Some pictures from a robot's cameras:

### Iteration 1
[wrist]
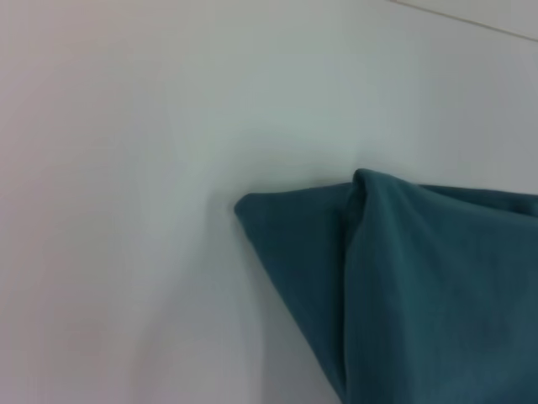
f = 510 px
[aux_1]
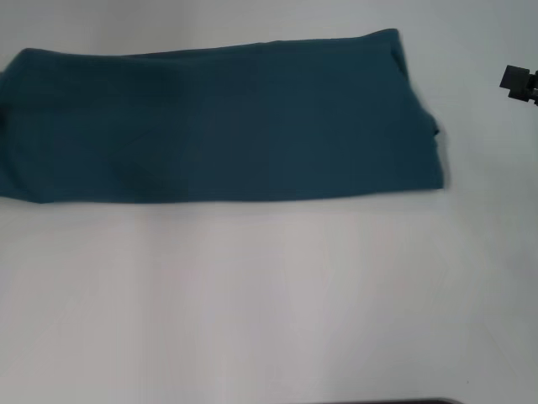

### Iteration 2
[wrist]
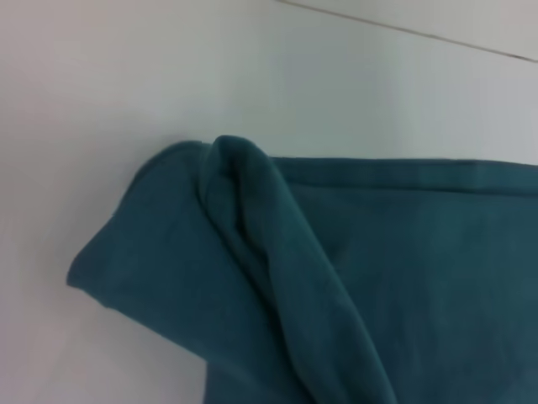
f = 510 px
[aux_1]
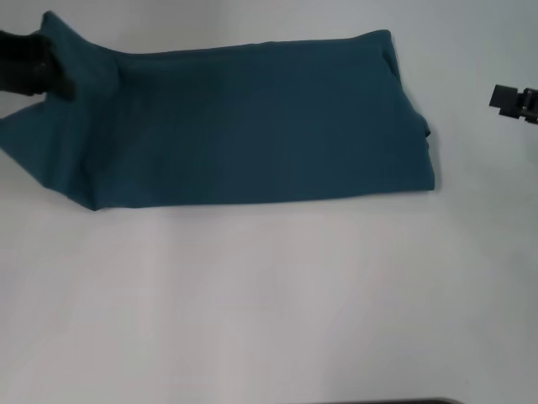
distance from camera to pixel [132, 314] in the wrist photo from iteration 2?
Approximately 26.6 cm.
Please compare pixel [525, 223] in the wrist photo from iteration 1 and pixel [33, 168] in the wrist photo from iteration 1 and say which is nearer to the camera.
Pixel [33, 168] in the wrist photo from iteration 1 is closer.
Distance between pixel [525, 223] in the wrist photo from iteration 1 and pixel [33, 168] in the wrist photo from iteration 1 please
About 27.2 cm apart.
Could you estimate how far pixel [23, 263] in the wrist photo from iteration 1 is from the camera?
Depth: 22.9 cm.
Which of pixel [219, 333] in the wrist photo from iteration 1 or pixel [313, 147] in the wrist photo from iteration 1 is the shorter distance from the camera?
Should be pixel [219, 333] in the wrist photo from iteration 1.
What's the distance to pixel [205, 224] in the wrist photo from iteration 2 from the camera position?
29.7 cm from the camera.
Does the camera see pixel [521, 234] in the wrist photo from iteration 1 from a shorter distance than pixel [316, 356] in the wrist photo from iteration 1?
no
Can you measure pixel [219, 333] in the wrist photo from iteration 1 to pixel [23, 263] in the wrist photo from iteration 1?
~9.3 cm
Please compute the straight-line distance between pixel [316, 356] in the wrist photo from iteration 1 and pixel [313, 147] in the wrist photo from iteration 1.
About 11.3 cm apart.
